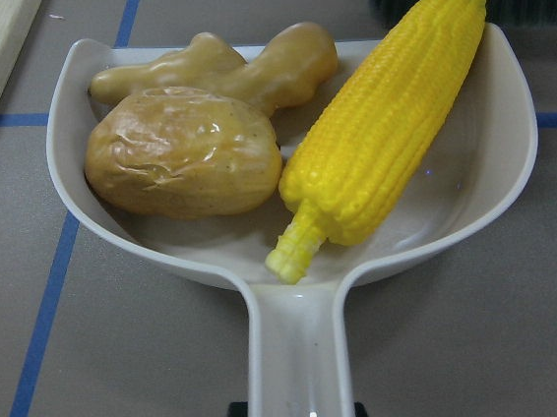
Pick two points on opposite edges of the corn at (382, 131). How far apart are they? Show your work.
Real size ≈ 4.6 cm
Opposite edges: (334, 98), (420, 158)
Apparent size = √((420 − 334)² + (158 − 98)²) = 105 px
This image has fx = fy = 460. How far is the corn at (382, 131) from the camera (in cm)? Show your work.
Depth = focal length × real size ÷ apparent size = 460 × 4.6 ÷ 105 = 20.2 cm
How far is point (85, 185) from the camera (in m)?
0.206
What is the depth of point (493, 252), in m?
0.233
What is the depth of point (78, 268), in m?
0.264
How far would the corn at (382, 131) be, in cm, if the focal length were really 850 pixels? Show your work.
Depth = focal length × real size ÷ apparent size = 850 × 4.6 ÷ 105 = 37.2 cm
